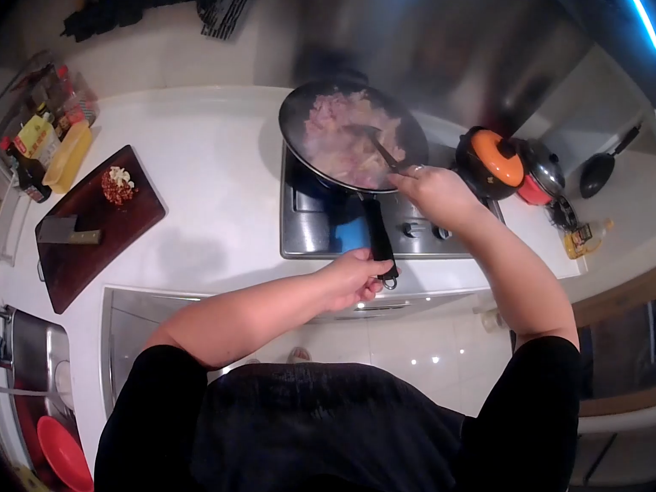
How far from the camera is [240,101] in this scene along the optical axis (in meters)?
0.626

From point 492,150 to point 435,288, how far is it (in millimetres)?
392

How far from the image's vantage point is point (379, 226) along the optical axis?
1.329ft

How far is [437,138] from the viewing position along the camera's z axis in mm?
752

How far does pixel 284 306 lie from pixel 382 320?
1.193 metres

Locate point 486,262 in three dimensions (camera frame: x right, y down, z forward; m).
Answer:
(0.186, 0.021, 0.268)

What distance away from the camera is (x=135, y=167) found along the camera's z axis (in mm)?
501

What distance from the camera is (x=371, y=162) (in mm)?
561

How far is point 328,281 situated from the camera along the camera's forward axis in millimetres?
310

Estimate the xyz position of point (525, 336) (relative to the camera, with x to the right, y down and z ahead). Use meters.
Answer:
(0.263, 0.125, 0.264)

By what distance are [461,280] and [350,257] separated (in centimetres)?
45.6

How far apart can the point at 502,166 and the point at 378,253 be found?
0.479 m

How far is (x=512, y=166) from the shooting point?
0.560m

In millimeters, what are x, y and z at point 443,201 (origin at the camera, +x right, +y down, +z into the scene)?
(135, -52, 284)

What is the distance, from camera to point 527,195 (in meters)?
0.827

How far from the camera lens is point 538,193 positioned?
76.4cm
